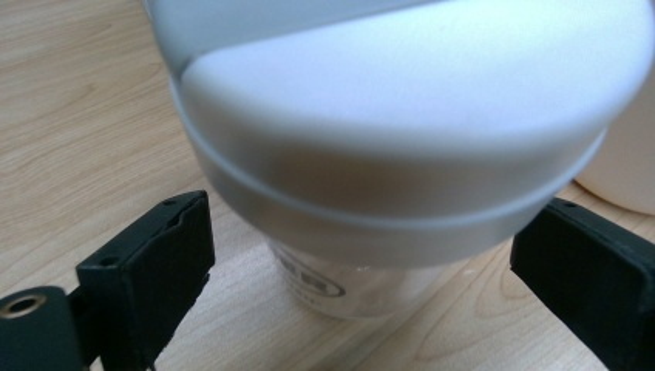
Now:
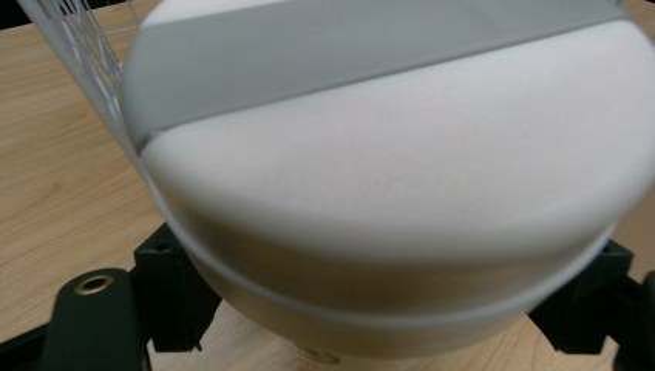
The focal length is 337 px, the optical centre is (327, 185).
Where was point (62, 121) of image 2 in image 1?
[89, 30]
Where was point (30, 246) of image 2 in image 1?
[71, 138]
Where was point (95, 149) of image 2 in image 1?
[123, 56]
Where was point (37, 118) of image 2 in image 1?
[64, 26]
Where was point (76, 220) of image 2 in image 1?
[112, 117]
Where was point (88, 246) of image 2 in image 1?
[126, 140]
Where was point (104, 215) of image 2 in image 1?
[138, 114]
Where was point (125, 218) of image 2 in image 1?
[159, 117]
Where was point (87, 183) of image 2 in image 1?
[119, 86]
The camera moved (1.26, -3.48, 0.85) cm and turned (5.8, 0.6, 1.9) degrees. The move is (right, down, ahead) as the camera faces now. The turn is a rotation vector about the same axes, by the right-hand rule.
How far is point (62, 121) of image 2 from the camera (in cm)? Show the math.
In image 1: (89, 30)
Lens distortion: small
Without the rotation = (89, 30) rotated by (-5.8, -0.6, -1.9) degrees = (89, 76)
Disparity in y = 76 - 121 = -45 px
Pixels from centre = 76 - 185 = -109 px
Depth = (focal length * move down - pixels from centre * move ahead) / disparity = (337 * (-3.48) - (-109) * 0.85) / (-45) = (-1172.76 - (-92.65)) / (-45) = -1080.11 / (-45) = 24.0 cm
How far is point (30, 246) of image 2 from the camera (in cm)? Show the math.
In image 1: (71, 138)
Lens distortion: small
Without the rotation = (71, 138) rotated by (-5.8, -0.6, -1.9) degrees = (67, 181)
Disparity in y = 181 - 246 = -65 px
Pixels from centre = 181 - 185 = -4 px
Depth = (focal length * move down - pixels from centre * move ahead) / disparity = (337 * (-3.48) - (-4) * 0.85) / (-65) = (-1172.76 - (-3.4)) / (-65) = -1169.36 / (-65) = 18.0 cm
